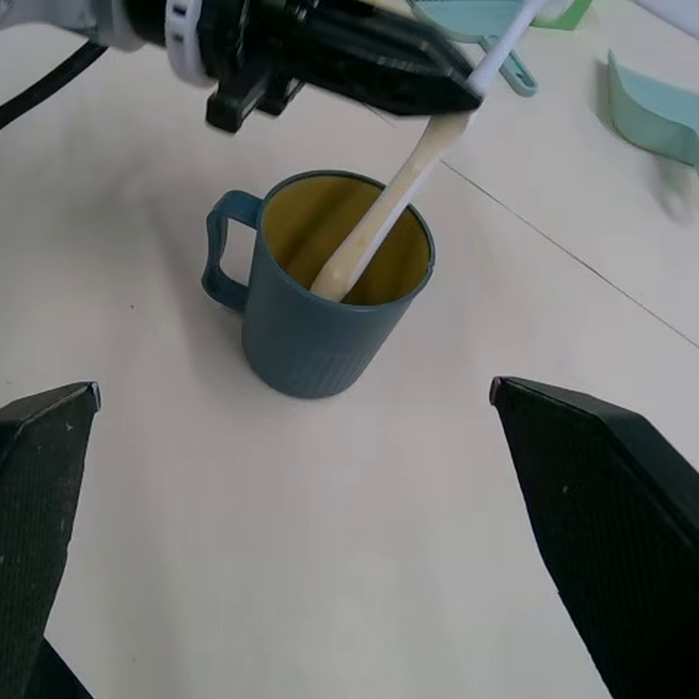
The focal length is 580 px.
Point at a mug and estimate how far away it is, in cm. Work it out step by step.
Location: (309, 345)
Edge pixels: (214, 205), (390, 331)
Apparent span = √((390 - 214)² + (331 - 205)²) = 216 px
Actual span ≈ 10.0 cm
Depth = focal length × actual span / apparent span = 580 × 10.0 / 216 = 26.9 cm
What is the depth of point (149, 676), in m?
0.24
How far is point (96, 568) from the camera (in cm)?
26.2
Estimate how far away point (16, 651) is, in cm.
6.9
